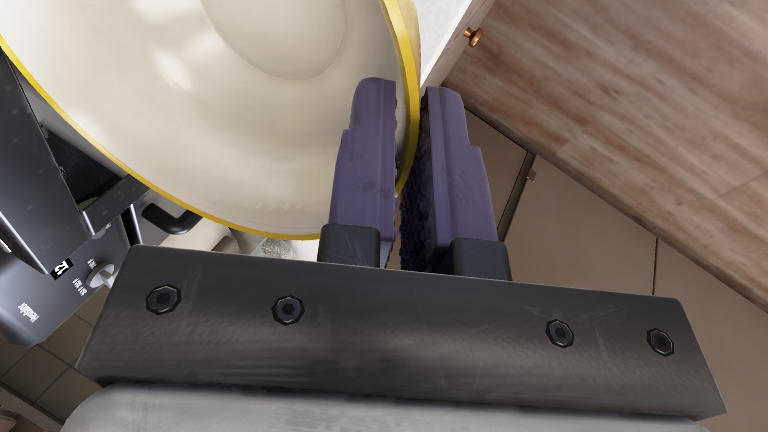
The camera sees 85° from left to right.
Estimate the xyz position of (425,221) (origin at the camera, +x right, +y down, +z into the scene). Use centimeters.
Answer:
(0.9, 0.1, 9.4)

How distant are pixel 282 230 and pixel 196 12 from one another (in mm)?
95

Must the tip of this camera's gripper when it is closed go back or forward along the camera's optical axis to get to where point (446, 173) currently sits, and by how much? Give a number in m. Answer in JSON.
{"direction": "back", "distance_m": 0.034}

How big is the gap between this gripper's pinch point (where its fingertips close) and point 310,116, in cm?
6.8

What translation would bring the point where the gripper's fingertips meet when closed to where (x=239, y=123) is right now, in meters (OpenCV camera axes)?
(-0.071, -0.018, 0.065)

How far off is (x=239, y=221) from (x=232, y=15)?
0.084 metres

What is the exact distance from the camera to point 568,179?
4.387 feet

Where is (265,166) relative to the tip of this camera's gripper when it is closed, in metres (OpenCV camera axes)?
(-0.059, 0.003, 0.064)

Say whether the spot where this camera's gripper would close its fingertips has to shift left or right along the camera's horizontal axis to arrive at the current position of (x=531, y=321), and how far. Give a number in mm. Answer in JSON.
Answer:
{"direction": "right", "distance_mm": 20}

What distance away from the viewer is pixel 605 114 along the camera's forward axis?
4.172ft

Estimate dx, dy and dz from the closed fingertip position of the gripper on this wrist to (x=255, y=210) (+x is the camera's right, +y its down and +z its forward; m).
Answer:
(-0.061, 0.023, 0.055)

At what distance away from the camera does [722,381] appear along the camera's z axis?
1148mm

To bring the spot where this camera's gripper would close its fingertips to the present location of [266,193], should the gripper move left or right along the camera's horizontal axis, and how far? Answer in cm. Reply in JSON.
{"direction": "left", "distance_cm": 5.7}

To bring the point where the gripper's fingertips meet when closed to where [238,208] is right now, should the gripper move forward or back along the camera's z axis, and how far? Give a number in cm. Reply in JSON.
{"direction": "forward", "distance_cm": 5.6}

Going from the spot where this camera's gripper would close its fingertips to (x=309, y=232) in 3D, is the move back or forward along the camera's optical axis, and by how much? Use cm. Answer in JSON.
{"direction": "forward", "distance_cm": 3.9}

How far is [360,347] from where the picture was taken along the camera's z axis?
0.201 feet

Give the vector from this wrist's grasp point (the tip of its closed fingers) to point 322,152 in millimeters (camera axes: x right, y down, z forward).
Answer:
(-31, -3, 56)

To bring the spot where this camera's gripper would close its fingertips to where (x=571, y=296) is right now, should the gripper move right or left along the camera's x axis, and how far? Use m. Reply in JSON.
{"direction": "right", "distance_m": 0.028}

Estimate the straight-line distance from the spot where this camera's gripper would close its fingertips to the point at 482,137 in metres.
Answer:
1.246

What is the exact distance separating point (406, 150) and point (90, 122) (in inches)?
5.35
